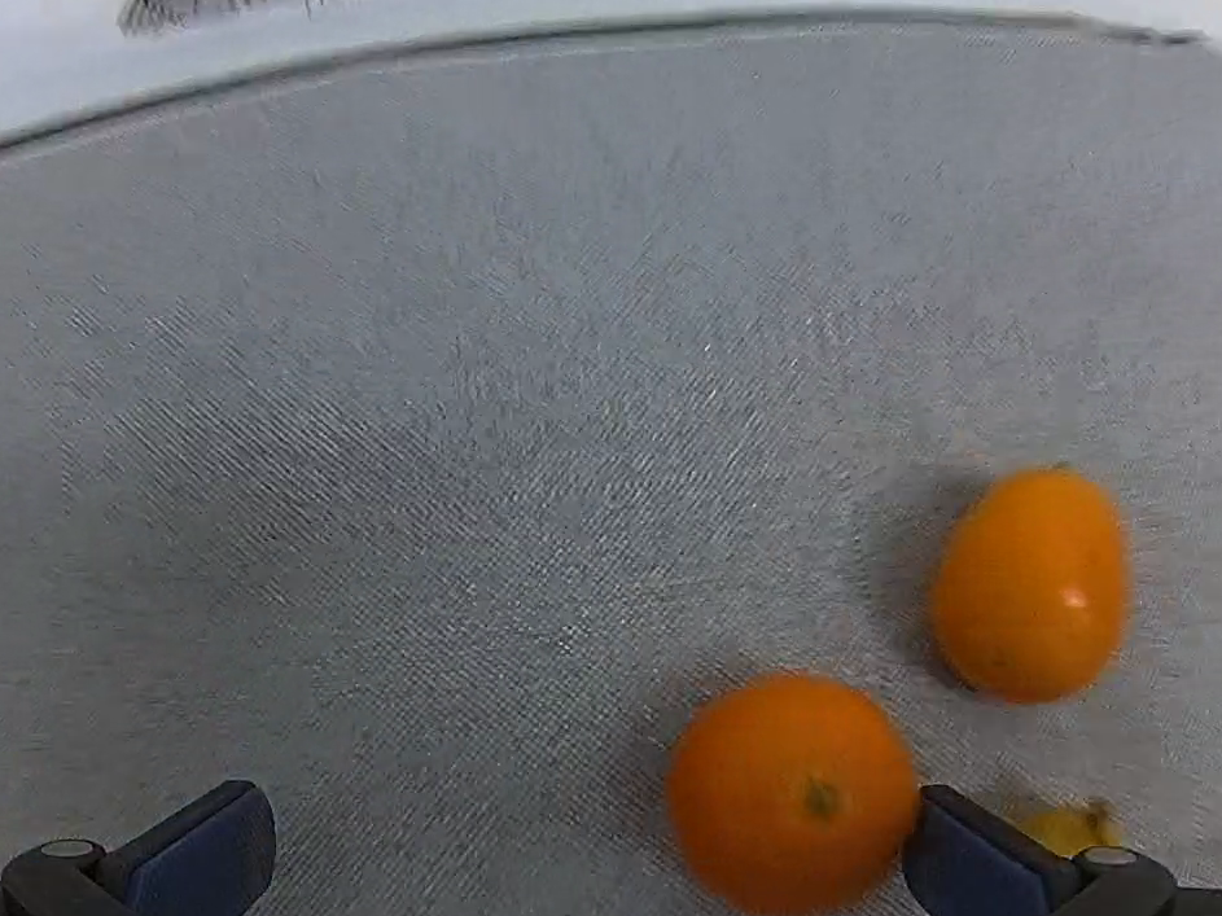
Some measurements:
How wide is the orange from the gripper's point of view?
3.7cm.
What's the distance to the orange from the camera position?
12.9cm.
